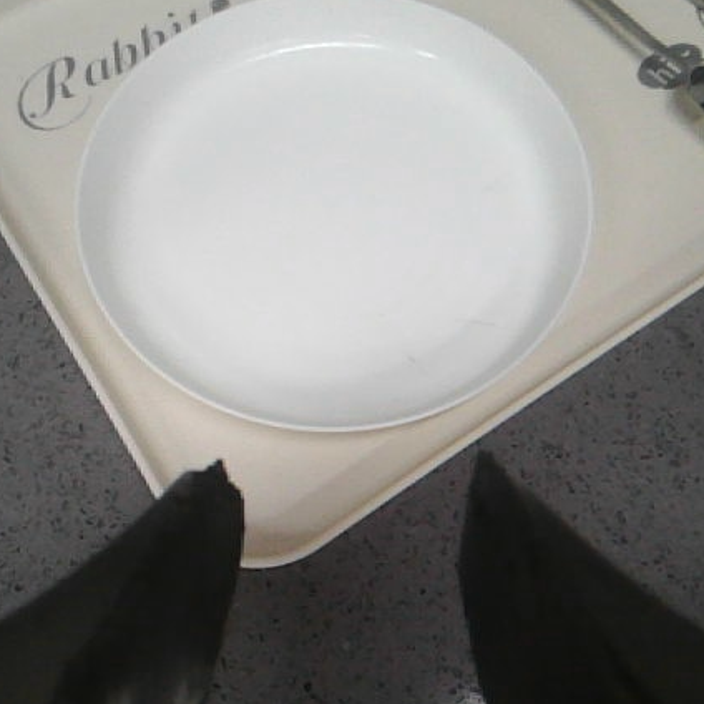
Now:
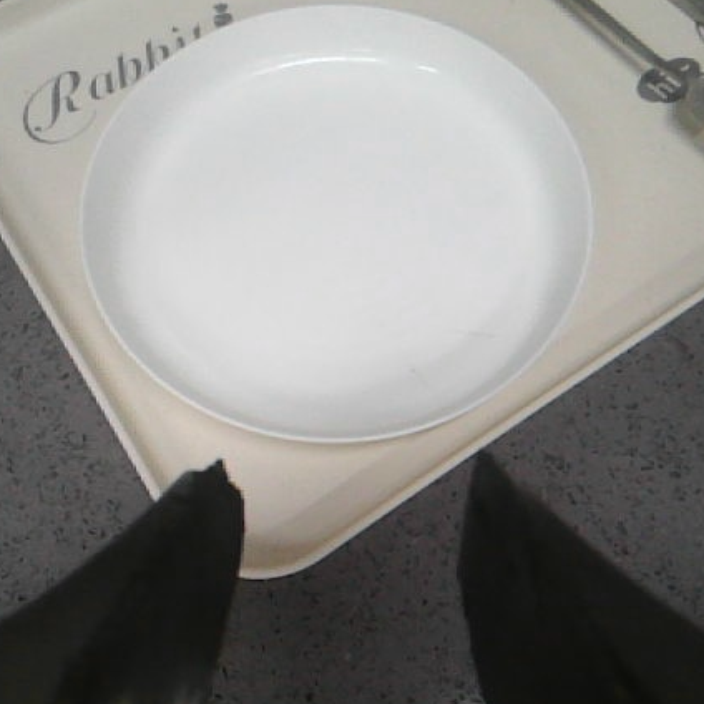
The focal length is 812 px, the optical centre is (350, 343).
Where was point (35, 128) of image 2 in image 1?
[30, 115]
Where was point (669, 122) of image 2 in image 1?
[670, 108]
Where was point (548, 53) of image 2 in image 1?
[548, 39]
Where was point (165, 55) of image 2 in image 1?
[161, 41]
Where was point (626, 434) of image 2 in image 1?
[626, 422]
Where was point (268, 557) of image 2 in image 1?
[266, 546]
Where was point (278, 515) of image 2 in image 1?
[276, 505]
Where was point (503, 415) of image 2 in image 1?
[502, 404]
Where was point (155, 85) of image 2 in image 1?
[150, 71]
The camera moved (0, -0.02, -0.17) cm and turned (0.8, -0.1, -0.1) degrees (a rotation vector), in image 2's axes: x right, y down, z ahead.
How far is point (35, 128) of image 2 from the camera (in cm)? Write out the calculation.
Match in image 1: (30, 115)
Lens distortion: small
With the camera's turn undone = (30, 115) rotated by (-0.8, 0.1, 0.1) degrees = (33, 127)
Parallax in x = 33 - 35 = -2 px, too small to triangulate
Depth ~ 33.2 cm
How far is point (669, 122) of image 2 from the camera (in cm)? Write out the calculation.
Match in image 1: (670, 108)
Lens distortion: small
With the camera's turn undone = (670, 108) rotated by (-0.8, 0.1, 0.1) degrees = (671, 121)
Parallax in x = 671 - 669 = 2 px, too small to triangulate
Depth ~ 33.4 cm
